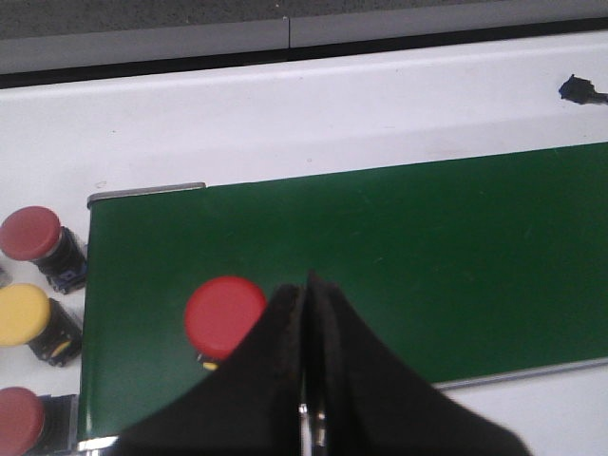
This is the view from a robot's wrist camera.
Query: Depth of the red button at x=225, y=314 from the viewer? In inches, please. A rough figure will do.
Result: 9 in
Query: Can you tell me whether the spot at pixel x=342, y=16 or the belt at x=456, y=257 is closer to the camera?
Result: the belt at x=456, y=257
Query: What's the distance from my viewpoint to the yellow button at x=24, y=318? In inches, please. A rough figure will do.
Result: 11 in
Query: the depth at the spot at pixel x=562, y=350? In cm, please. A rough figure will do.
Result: 28 cm
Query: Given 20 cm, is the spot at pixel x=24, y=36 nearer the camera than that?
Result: no
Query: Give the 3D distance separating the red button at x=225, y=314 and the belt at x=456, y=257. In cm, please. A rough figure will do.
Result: 16 cm
